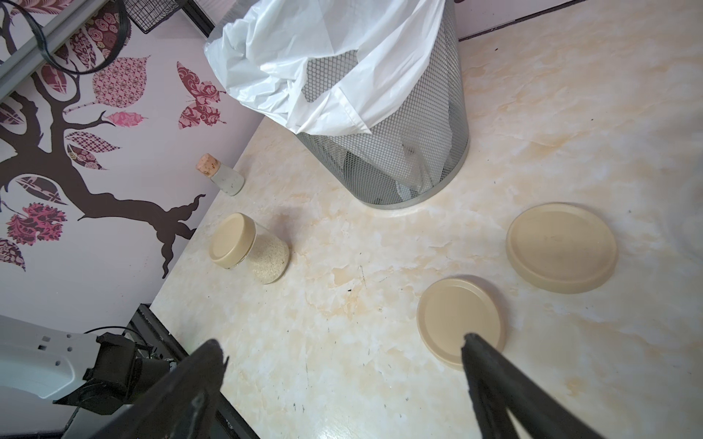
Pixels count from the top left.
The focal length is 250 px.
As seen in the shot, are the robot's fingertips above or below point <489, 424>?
Above

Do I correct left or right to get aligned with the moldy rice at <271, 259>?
Left

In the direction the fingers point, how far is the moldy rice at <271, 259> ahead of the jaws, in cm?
Approx. 27.5 centimeters

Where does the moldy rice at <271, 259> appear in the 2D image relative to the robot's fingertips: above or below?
Above

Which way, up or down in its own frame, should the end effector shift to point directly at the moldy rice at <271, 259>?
Down

